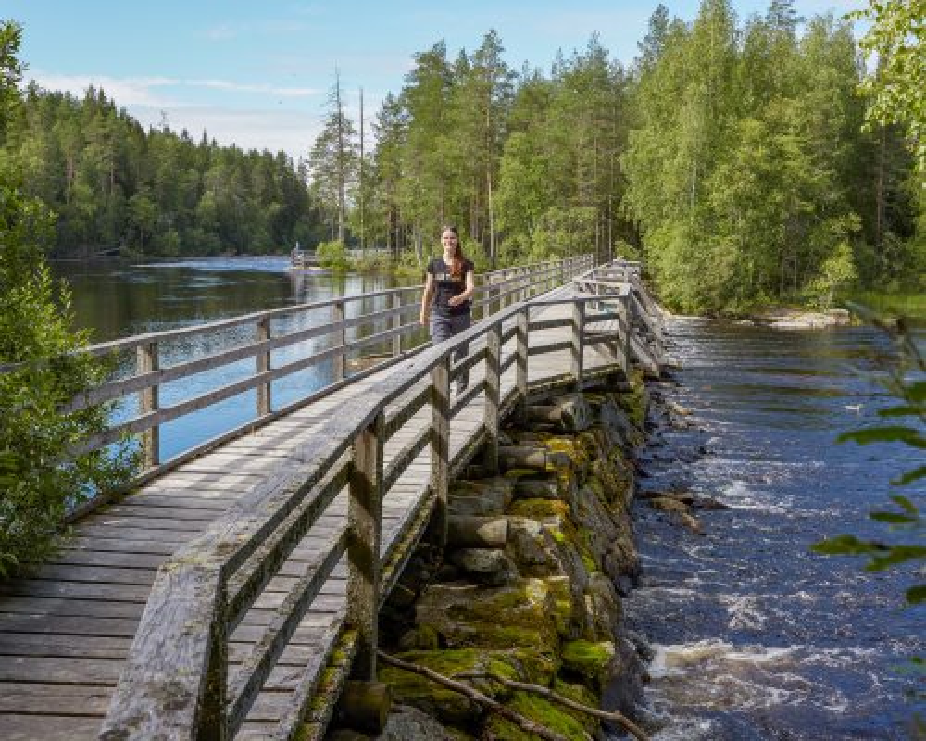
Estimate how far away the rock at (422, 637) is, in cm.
563.7
